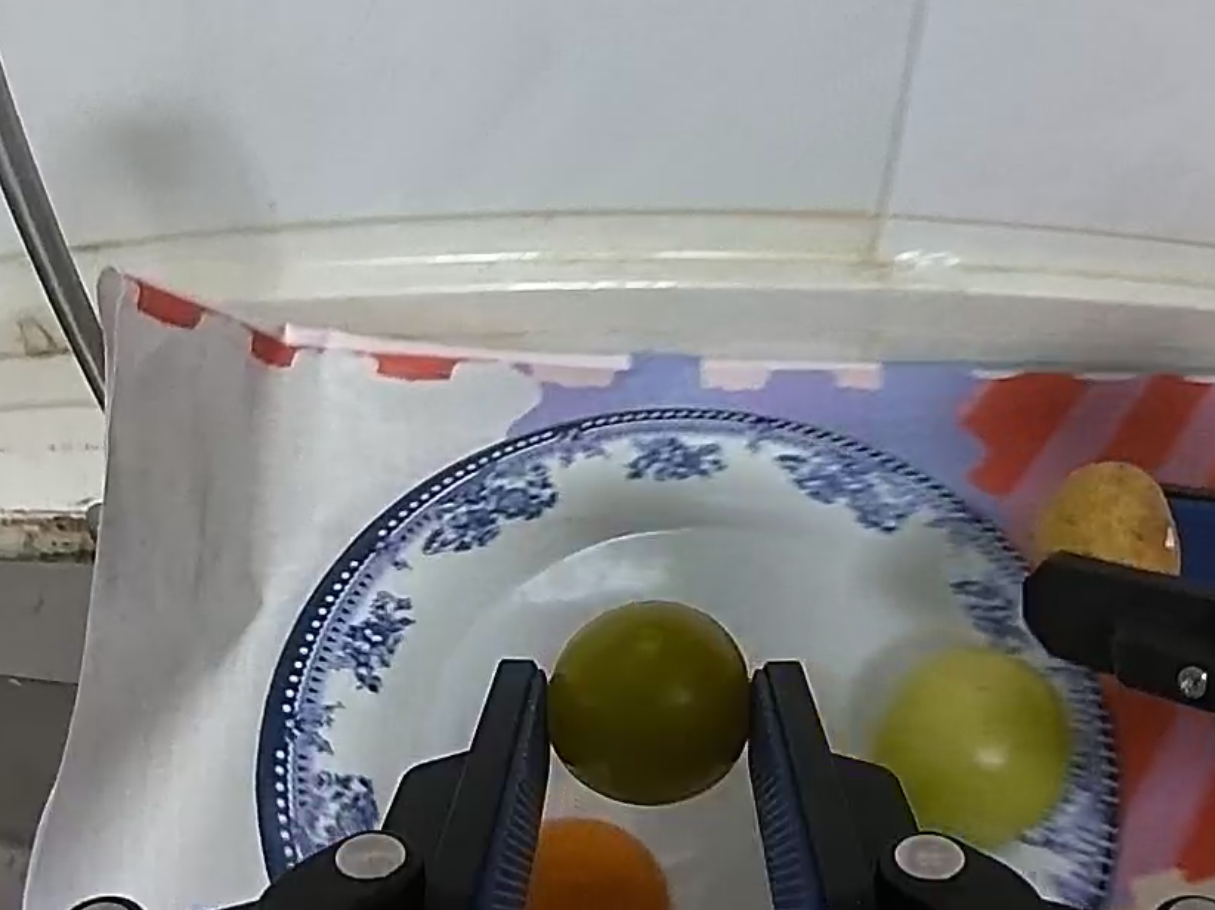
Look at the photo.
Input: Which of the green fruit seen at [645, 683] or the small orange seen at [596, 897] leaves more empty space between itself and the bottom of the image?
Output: the green fruit
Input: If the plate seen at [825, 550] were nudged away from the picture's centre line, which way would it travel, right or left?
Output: right
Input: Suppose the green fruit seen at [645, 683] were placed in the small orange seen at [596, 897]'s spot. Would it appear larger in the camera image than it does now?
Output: no
